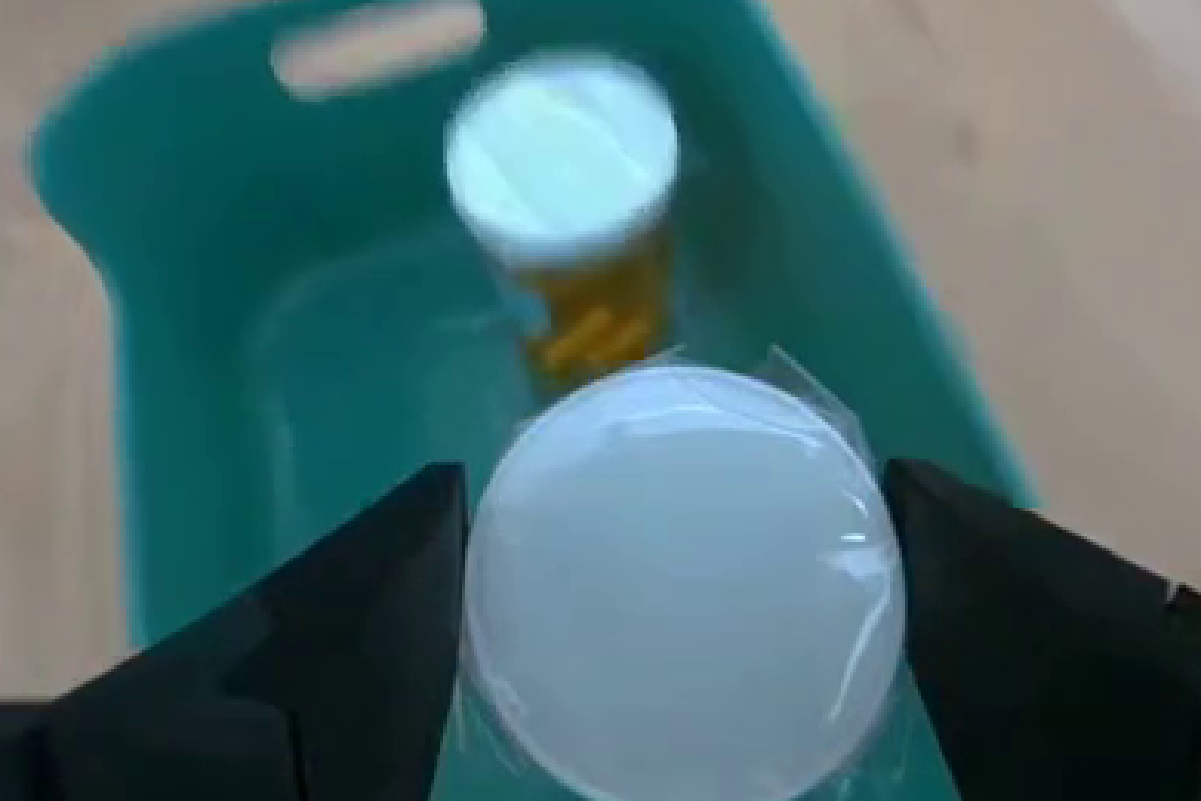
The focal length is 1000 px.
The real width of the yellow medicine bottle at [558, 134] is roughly 3.9 centimetres.
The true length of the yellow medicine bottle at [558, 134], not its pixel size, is 7.1 centimetres.
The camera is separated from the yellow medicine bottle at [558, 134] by 19.0 centimetres.
